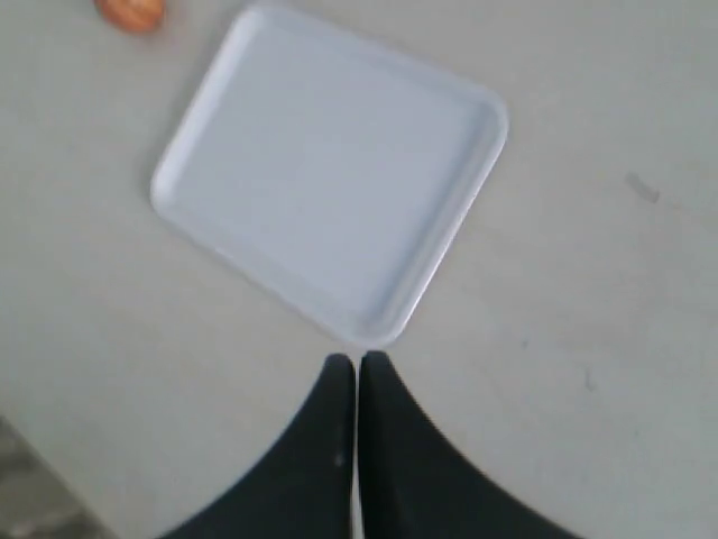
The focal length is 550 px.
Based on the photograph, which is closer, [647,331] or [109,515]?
[647,331]

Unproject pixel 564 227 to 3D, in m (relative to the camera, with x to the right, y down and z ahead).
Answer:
(0.137, -0.013, 0.367)

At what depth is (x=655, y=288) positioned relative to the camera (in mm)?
342

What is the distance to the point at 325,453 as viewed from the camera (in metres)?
0.079

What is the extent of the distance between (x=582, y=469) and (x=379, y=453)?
303mm

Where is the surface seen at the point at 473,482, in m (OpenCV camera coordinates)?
(0.015, 0.030, 0.072)

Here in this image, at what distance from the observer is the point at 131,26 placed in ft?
1.681

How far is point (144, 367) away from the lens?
0.452m

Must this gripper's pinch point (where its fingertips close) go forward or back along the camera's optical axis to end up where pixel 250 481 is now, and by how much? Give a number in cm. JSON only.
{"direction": "back", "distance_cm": 4.9}

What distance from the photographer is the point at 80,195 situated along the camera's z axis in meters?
0.523

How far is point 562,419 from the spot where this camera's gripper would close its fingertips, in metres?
0.266

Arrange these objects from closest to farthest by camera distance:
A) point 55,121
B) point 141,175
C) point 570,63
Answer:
1. point 570,63
2. point 141,175
3. point 55,121

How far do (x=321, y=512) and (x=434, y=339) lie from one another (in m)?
0.323

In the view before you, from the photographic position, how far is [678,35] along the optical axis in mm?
365

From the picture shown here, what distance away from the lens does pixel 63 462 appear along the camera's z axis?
454mm

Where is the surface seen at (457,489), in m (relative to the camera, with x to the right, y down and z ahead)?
(0.013, 0.030, 0.070)

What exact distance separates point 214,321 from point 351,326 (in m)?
0.117

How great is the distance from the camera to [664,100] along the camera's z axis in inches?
14.22

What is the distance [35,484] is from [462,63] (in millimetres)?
478

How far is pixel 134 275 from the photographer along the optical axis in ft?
1.572

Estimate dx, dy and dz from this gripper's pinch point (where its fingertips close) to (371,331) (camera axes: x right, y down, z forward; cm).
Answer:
(1.1, 2.8, 27.4)

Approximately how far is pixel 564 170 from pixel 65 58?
50.4cm

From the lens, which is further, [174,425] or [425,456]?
[174,425]

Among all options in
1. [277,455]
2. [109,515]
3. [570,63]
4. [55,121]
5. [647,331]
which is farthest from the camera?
[55,121]

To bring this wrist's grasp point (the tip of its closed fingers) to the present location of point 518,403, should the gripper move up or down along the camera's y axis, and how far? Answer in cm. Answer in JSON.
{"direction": "down", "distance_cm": 6.7}

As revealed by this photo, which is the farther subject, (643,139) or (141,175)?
(141,175)

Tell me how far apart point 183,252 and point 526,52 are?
312mm
